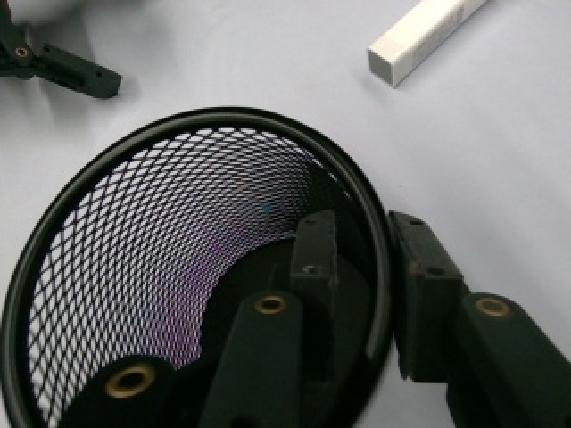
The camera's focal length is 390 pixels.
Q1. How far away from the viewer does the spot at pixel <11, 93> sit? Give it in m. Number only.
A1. 0.289

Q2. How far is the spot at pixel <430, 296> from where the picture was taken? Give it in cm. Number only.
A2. 7.0

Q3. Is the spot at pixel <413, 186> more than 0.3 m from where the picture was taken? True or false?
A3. false

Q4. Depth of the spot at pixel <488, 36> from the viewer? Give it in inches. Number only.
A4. 8.1

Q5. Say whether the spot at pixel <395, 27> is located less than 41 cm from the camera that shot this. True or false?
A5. true

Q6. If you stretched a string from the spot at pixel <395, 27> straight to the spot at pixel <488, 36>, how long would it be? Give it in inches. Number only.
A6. 2.2

